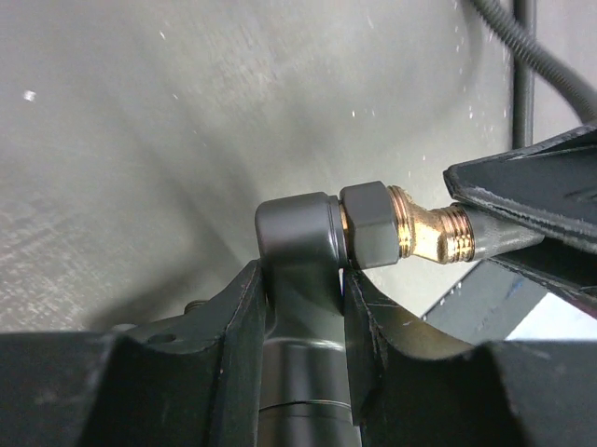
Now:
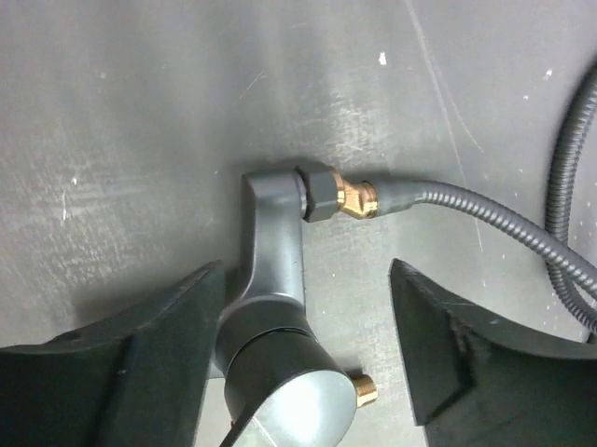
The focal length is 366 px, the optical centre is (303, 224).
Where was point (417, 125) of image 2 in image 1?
out of view
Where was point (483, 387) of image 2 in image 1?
on the gripper
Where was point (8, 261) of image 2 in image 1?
out of view
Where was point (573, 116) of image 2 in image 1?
out of view
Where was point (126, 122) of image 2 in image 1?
out of view
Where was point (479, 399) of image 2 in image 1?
on the gripper
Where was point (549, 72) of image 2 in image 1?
out of view
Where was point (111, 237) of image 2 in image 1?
out of view
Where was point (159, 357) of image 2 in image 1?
on the gripper
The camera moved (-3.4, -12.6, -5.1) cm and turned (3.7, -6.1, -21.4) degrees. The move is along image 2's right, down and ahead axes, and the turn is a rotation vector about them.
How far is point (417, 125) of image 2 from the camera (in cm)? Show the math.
In image 1: out of view, so can't triangulate
Estimated depth ≈ 21.2 cm
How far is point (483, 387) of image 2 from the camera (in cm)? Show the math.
In image 1: it moves with the camera, so can't triangulate
Estimated depth ≈ 6.4 cm
